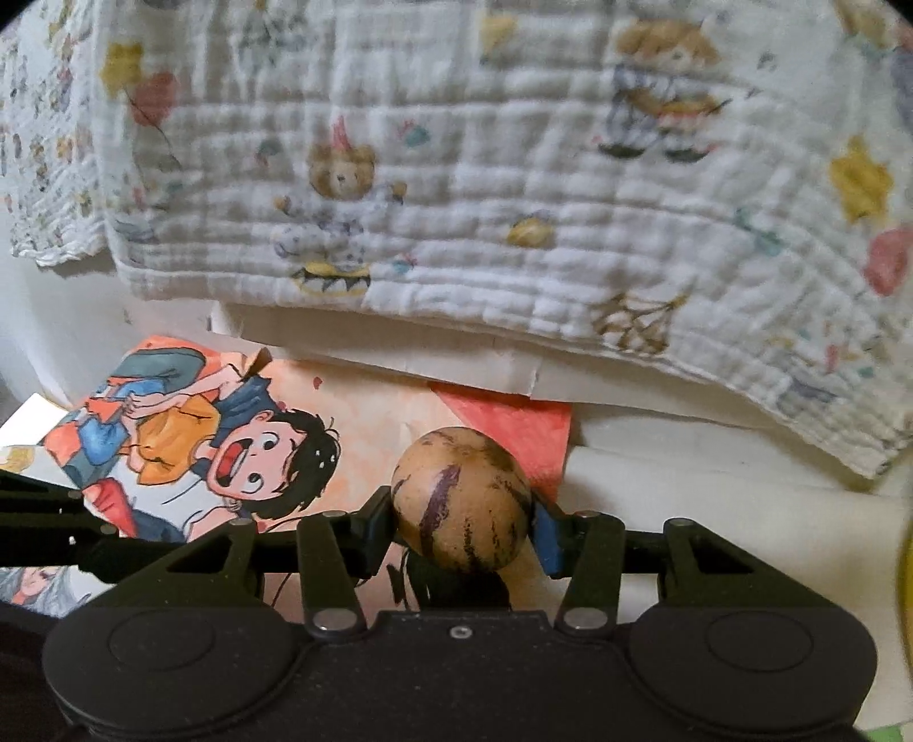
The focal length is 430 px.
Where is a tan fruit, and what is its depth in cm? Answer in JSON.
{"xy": [461, 493], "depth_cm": 11.6}
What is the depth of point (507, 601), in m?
0.15
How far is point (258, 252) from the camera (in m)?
0.17
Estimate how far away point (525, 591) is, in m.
0.15
